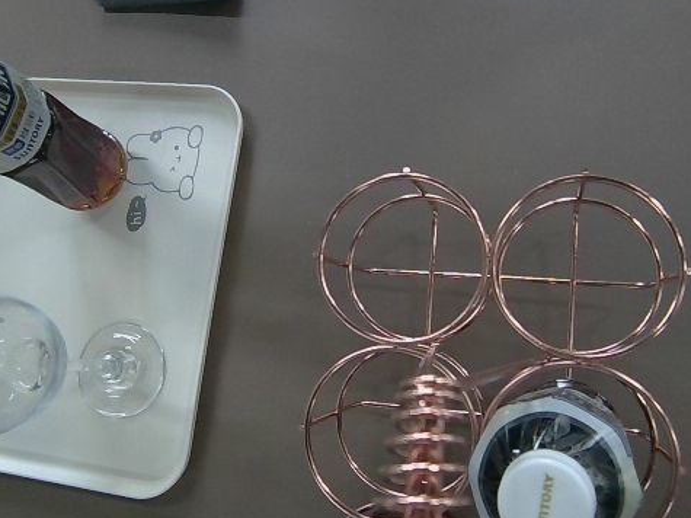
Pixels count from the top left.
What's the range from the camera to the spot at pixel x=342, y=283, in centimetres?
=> 47.9 centimetres
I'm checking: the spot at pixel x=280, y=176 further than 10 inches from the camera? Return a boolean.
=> true
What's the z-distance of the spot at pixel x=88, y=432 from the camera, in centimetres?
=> 49.5 centimetres
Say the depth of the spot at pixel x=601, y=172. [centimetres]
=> 45.5 centimetres
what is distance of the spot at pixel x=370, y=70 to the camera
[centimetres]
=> 50.3 centimetres
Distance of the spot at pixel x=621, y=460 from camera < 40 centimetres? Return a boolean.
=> true
